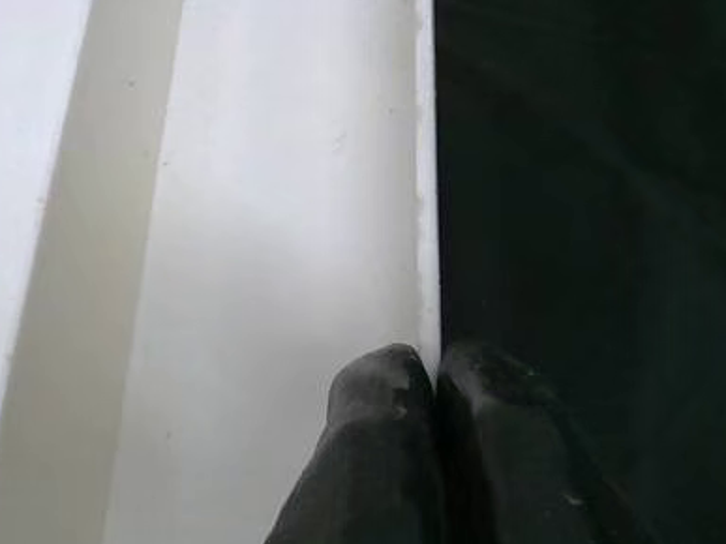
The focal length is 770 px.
Query: Tell me if pixel [469, 383] is beyond 150 millimetres from the camera. (yes/no)
Result: No
Query: Tell me if pixel [166, 94] is beyond 400 millimetres from the camera. (yes/no)
Result: No
Query: Tell me if pixel [332, 317] is beyond 300 millimetres from the camera. (yes/no)
Result: No
Query: Tell me if pixel [302, 166] is beyond 100 millimetres from the camera. (yes/no)
Result: Yes
Query: Tell me if pixel [297, 226] is beyond 300 millimetres from the camera. (yes/no)
Result: No
Query: Tell me if pixel [325, 231] is beyond 100 millimetres from the camera. (yes/no)
Result: Yes
Query: What is the Euclidean distance between pixel [302, 166] and pixel [166, 94]?
Result: Best guess: 34 millimetres.
Query: How far does the camera sit from pixel [280, 156]?
Result: Pixel [280, 156] sits about 170 millimetres away.
